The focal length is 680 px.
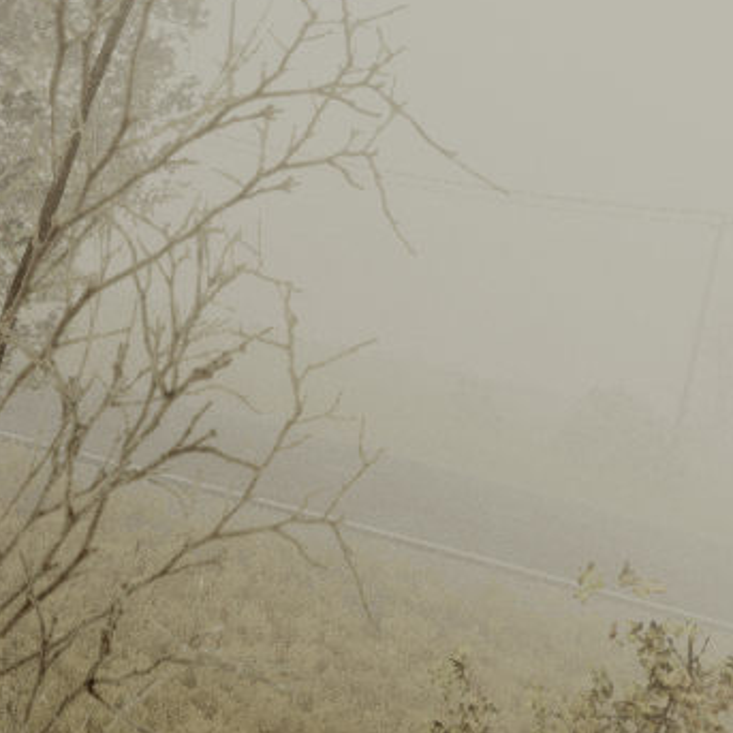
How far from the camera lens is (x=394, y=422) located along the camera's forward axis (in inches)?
1200

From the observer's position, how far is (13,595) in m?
3.75

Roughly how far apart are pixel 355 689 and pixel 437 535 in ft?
22.7

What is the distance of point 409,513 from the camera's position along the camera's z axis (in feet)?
65.3

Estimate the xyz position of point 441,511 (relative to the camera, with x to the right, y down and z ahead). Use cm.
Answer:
(206, 398, 2064)

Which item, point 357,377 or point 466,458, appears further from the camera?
point 357,377

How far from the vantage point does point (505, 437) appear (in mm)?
33426

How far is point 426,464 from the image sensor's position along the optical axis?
25272 millimetres

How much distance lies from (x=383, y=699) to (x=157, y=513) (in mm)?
6483

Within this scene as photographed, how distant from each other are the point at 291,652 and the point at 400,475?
10850 mm

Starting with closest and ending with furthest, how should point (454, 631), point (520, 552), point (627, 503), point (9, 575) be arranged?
point (9, 575)
point (454, 631)
point (520, 552)
point (627, 503)

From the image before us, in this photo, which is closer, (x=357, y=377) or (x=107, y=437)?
(x=107, y=437)

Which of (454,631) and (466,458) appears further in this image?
(466,458)

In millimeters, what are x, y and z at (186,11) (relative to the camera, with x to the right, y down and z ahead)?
(-3395, -6693, 11848)

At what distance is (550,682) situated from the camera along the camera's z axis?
13.9m

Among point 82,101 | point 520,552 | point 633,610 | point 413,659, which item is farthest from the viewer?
point 520,552

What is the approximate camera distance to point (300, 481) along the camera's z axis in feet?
65.8

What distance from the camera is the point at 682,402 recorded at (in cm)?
3119

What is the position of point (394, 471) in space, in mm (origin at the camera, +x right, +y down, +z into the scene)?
(829, 3239, 23237)

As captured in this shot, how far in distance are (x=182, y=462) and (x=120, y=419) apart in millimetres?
3269

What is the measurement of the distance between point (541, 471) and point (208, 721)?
69.1 feet
